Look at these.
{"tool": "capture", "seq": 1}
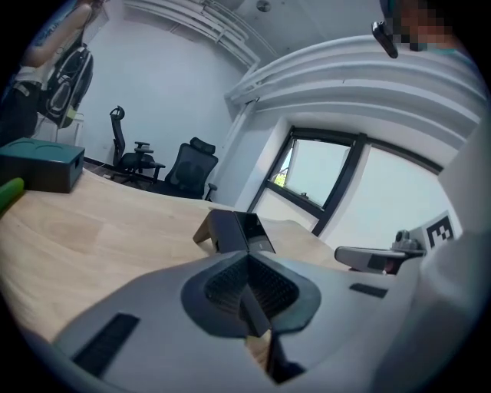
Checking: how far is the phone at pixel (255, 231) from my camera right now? 21.2cm
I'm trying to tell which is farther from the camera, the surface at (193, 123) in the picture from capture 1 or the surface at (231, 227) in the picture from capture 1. The surface at (193, 123) in the picture from capture 1
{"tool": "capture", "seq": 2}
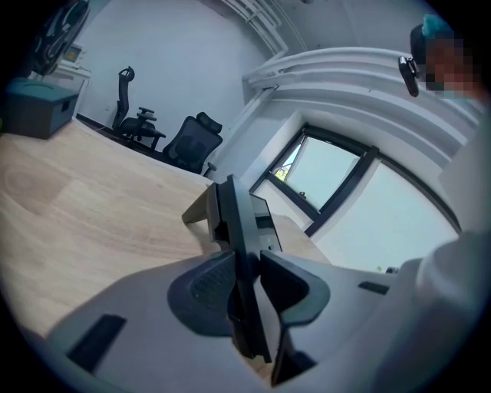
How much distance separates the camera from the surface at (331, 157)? 109.3cm
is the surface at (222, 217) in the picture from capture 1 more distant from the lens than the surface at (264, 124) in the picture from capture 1 No
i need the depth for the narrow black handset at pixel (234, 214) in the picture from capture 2 10.5cm
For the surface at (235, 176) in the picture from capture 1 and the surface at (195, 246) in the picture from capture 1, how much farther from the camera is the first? 141.7cm
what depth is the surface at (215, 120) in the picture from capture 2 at 168.2cm
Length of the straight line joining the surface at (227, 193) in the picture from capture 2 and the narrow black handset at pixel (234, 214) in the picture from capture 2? 2.5cm
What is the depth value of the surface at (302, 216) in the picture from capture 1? 109.4cm
